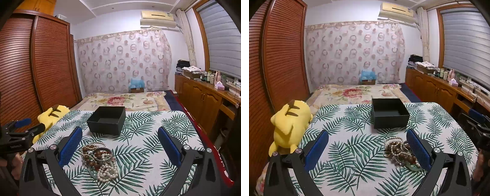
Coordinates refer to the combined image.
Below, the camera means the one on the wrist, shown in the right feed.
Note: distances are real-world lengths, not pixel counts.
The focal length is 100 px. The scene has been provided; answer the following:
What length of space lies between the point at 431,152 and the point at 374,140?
0.246 m

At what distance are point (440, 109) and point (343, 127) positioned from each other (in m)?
0.517

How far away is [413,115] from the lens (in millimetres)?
404

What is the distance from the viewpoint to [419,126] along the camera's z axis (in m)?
0.336

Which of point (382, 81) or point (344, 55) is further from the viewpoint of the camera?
point (382, 81)

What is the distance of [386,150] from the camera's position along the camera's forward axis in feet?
0.816

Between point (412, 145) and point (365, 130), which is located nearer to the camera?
point (412, 145)

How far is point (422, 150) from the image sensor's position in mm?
67

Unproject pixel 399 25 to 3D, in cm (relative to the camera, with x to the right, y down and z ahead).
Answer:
(73.1, -176.5, 176.0)

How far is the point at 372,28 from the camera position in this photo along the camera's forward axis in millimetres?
1762

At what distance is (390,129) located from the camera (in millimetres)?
330

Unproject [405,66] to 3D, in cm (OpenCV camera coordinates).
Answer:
(92.8, -80.9, 226.8)

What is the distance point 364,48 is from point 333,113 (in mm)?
1945

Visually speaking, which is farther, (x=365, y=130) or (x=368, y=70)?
(x=368, y=70)

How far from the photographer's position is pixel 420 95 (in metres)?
1.813

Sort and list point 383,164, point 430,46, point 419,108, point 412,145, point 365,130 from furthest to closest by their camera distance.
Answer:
point 430,46, point 419,108, point 365,130, point 383,164, point 412,145

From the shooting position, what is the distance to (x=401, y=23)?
175.5 cm

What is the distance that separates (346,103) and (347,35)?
5.324 ft

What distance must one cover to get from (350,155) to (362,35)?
2.222 metres

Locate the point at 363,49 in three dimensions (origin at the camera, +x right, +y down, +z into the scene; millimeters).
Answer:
(-128, -1084, 1974)

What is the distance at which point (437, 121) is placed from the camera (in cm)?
35.3

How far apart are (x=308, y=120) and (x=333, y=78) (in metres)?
1.677

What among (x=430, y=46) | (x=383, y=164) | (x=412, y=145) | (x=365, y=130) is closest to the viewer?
(x=412, y=145)
